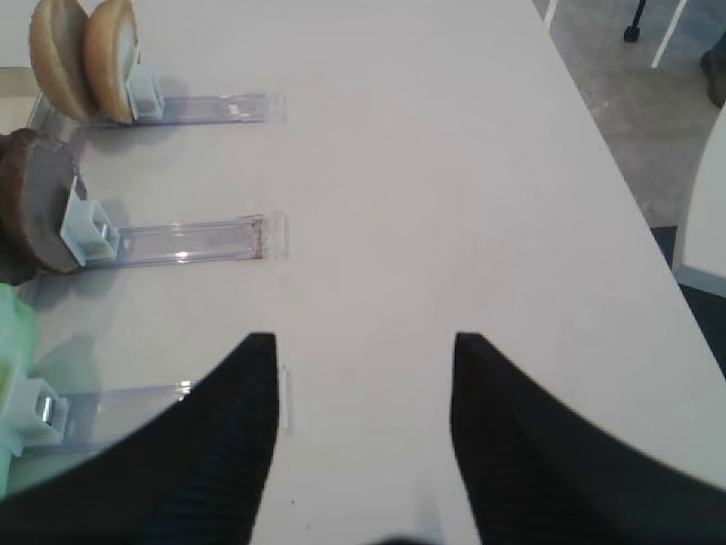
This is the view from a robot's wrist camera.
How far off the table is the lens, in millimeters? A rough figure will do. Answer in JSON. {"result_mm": 318}
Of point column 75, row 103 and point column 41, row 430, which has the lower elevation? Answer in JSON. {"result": "point column 41, row 430"}
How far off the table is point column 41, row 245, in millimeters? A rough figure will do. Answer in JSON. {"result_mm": 55}
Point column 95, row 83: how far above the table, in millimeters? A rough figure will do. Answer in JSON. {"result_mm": 61}
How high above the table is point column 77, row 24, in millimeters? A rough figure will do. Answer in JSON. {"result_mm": 91}
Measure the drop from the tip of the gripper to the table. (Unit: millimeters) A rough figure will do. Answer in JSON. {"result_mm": 205}
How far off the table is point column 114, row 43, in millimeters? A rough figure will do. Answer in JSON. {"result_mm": 83}
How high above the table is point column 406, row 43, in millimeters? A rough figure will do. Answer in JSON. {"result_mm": 0}
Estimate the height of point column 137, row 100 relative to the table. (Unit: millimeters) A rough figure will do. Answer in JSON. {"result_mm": 29}
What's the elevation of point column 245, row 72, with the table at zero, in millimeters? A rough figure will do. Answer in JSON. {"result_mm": 0}
